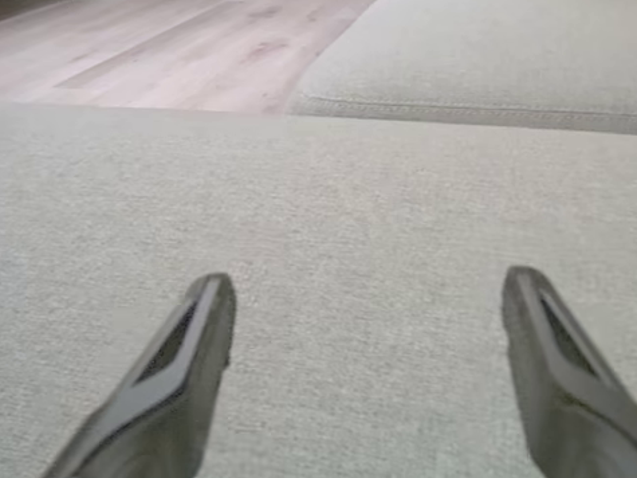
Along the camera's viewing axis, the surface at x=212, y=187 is 37.6 centimetres out.
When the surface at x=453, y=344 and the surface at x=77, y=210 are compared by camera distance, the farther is the surface at x=77, y=210.
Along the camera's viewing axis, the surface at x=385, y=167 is 38.8 centimetres out.
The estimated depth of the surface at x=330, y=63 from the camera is 73.1 centimetres.
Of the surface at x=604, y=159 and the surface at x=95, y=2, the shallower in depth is the surface at x=604, y=159.
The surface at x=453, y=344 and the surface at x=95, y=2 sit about 311.5 centimetres from each other.
